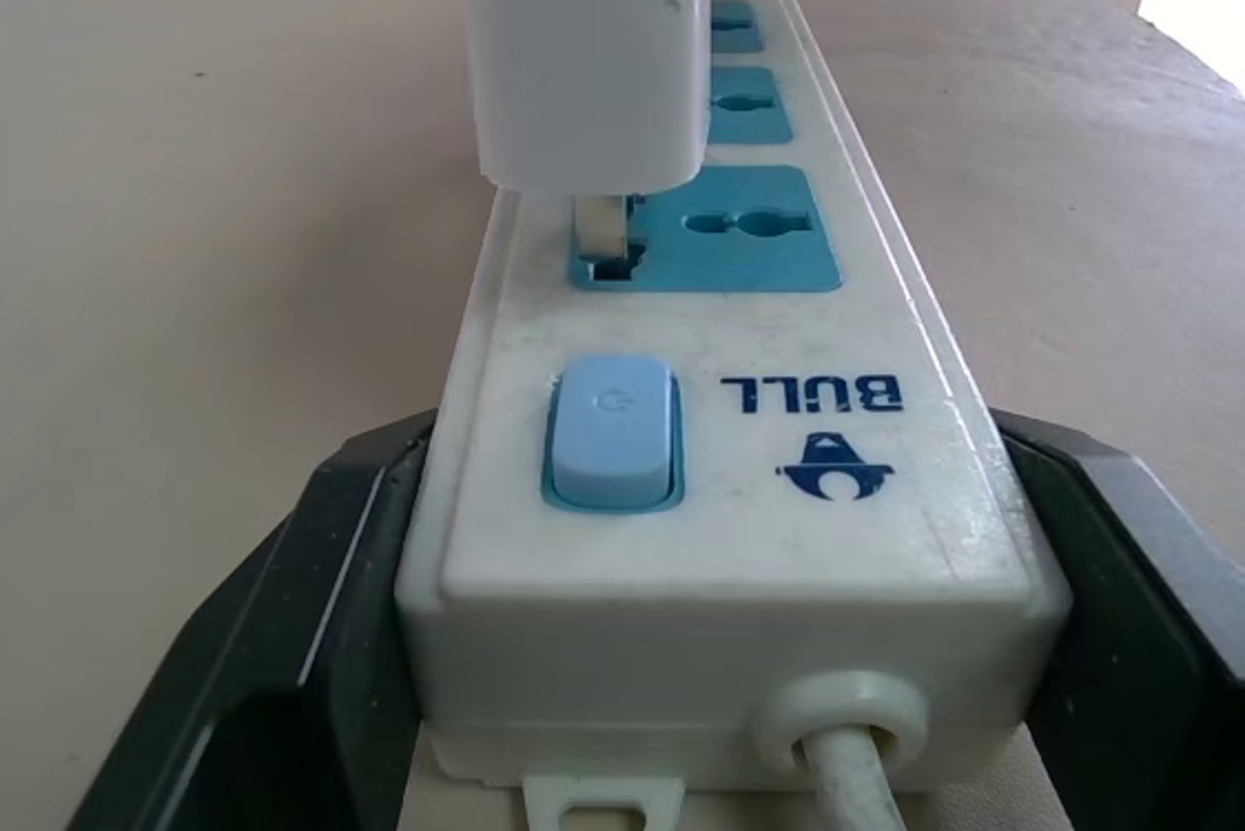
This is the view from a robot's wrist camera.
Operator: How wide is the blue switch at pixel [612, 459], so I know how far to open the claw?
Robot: around 0.011 meters
